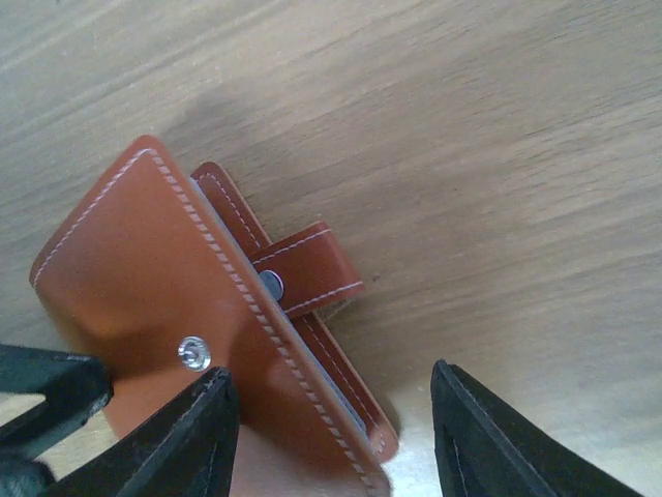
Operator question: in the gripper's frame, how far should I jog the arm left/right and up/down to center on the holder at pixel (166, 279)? Left 0.042 m / up 0.021 m.
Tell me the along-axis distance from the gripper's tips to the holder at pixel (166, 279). Roughly 0.016 m.
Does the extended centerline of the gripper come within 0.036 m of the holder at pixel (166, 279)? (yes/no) No
